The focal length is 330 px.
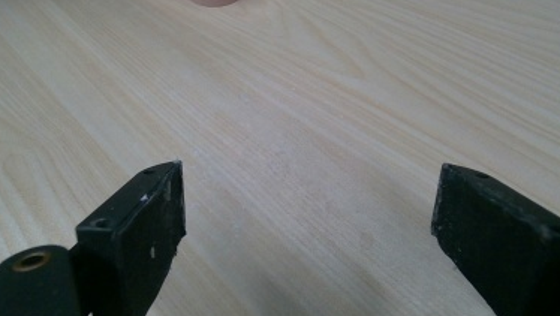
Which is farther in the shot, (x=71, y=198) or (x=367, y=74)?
(x=367, y=74)

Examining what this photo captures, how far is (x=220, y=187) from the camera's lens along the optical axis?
0.150 metres

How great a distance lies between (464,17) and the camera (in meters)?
0.217

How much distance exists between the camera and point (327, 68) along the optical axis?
7.54 inches

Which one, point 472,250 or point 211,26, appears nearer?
point 472,250

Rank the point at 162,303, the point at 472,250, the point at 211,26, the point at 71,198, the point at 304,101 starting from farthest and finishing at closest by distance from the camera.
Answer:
the point at 211,26
the point at 304,101
the point at 71,198
the point at 162,303
the point at 472,250

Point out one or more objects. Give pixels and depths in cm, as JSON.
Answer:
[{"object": "pale wood-grain worktop", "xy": [349, 101], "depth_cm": 17.8}]

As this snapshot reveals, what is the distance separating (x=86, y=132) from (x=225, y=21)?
112mm

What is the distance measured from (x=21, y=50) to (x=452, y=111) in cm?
25.9

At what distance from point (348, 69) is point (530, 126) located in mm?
99

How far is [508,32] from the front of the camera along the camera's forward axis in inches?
8.21

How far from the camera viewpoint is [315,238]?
0.138 metres

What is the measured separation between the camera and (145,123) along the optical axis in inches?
6.68

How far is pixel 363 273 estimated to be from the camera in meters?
0.130

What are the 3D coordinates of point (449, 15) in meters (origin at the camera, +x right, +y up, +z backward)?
(0.115, 0.096, -0.218)

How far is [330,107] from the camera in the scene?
6.92 inches

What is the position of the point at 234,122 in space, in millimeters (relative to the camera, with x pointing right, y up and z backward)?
(-24, 19, -170)

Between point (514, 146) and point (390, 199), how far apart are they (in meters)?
0.073
